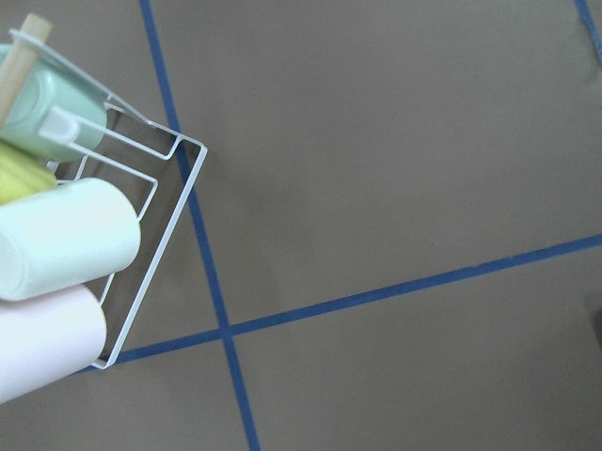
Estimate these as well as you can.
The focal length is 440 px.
[INFO] camera range to point x=402, y=98: 41 cm
[INFO] camera-to-point x=487, y=128 distance: 40 cm
[INFO] 3D dist point x=584, y=357 to point x=261, y=331: 29 cm
[INFO] distance between point x=372, y=52 and point x=427, y=160: 12 cm
[INFO] viewer distance to point x=171, y=76: 42 cm
